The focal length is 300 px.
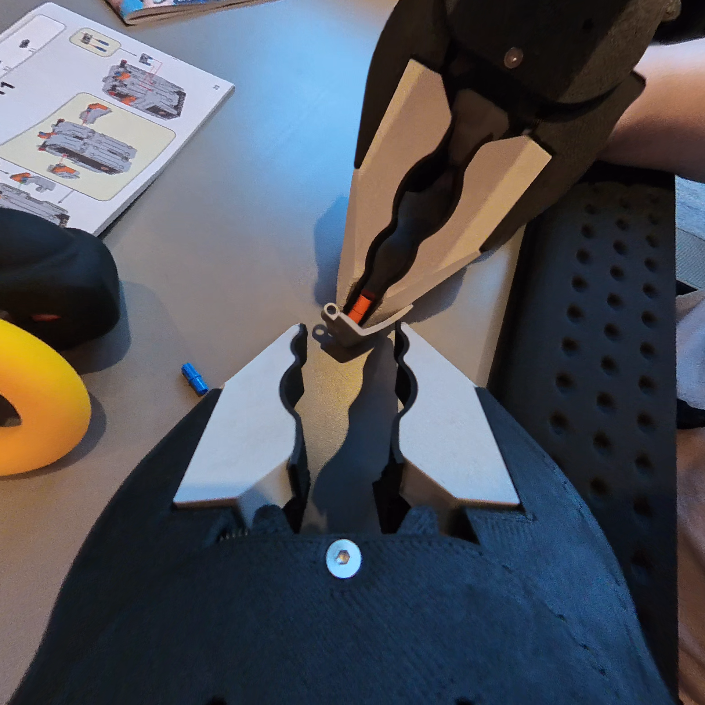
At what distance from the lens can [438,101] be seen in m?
0.111

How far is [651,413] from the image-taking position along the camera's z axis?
0.153 metres

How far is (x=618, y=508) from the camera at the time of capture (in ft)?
0.441

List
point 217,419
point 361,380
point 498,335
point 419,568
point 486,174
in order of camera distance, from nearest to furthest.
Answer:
point 419,568, point 217,419, point 486,174, point 361,380, point 498,335

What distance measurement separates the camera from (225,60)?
205 mm

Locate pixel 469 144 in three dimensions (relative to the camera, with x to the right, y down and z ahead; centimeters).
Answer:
(5.4, -9.7, 13.8)

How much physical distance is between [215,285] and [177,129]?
10.8 centimetres

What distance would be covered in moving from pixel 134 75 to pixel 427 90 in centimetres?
19.5

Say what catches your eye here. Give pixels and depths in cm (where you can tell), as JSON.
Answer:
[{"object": "blue pin", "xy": [194, 378], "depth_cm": 13.4}, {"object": "orange pin", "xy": [360, 303], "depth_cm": 14.2}, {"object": "yellow ring", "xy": [38, 400]}, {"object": "black studded mat", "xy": [610, 343], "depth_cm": 16.3}, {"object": "open instruction booklet", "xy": [95, 114], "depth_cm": 17.1}]

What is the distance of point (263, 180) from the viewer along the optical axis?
0.591ft

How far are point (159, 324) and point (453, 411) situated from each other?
139 mm

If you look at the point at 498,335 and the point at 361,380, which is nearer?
the point at 361,380

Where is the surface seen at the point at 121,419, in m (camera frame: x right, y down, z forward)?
(-0.100, 0.029, 0.128)

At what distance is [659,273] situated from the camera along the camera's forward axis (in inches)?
7.35

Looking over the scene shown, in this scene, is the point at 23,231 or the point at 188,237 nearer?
the point at 23,231

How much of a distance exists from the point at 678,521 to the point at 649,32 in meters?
0.236

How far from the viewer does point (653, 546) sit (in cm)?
13.2

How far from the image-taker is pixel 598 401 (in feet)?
0.493
